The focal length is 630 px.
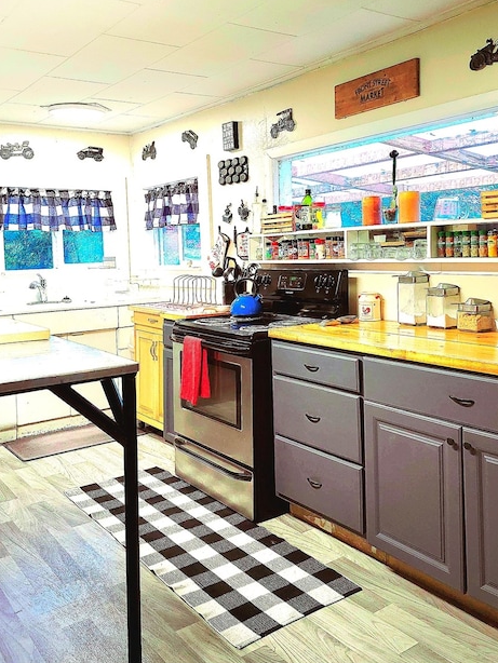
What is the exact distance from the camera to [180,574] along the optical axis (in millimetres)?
2760

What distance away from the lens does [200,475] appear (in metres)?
3.65

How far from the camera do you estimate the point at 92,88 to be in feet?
13.6

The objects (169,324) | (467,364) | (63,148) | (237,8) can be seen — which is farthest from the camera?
(63,148)

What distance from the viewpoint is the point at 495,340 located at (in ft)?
8.80

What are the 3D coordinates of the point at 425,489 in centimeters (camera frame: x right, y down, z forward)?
(68, 61, 248)

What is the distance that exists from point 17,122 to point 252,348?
335 cm

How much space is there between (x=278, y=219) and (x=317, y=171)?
0.41 metres

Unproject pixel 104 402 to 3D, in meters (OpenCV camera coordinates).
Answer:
(-1.19, 0.57, 5.23)

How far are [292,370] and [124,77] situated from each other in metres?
2.20

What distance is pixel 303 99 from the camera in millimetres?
3892

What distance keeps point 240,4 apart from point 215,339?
1.66m

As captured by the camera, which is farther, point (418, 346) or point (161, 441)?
point (161, 441)

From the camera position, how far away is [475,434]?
7.42ft

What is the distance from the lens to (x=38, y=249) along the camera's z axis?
5.52 m

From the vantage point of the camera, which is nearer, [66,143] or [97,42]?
[97,42]

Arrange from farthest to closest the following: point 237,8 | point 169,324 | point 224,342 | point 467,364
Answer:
1. point 169,324
2. point 224,342
3. point 237,8
4. point 467,364

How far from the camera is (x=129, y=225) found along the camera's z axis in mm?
5981

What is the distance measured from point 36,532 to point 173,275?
8.98 feet

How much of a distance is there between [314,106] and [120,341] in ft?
8.22

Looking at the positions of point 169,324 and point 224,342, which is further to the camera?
point 169,324

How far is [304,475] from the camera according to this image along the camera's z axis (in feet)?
10.1

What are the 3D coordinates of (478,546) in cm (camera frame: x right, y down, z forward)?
(82, 76, 230)
